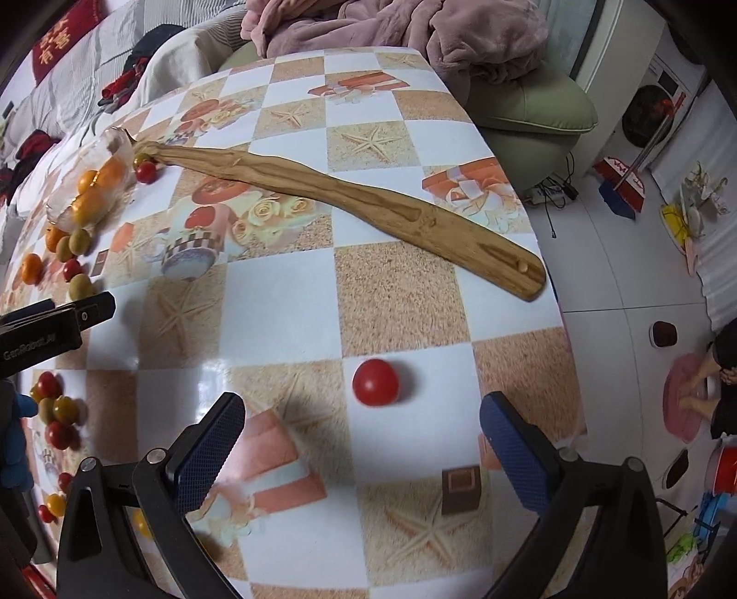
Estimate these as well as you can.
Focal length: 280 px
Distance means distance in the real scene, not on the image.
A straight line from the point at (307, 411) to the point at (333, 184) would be 132 mm long.
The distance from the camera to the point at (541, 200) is 872 mm.
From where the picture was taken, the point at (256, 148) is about 195 mm away.
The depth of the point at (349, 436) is 124 mm.
